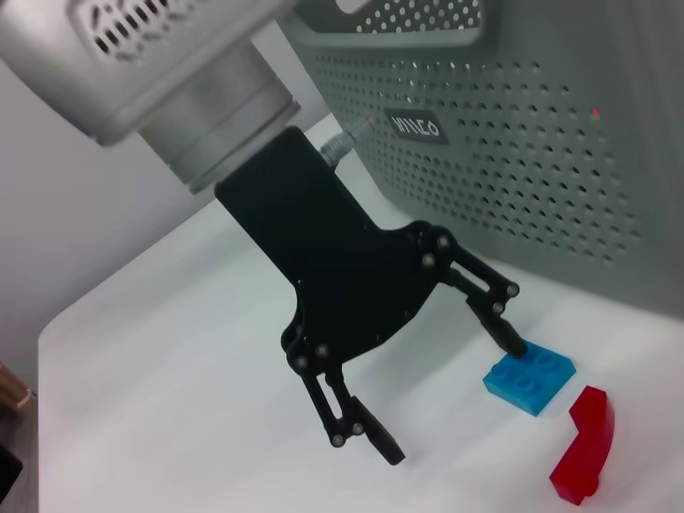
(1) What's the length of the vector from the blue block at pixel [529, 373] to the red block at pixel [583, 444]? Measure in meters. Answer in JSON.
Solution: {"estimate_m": 0.049}
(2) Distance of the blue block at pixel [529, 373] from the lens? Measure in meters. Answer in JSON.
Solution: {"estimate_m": 0.312}
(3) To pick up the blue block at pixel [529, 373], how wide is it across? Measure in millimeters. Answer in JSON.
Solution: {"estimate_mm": 31}
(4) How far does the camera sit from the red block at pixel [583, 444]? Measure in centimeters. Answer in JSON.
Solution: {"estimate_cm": 26.8}
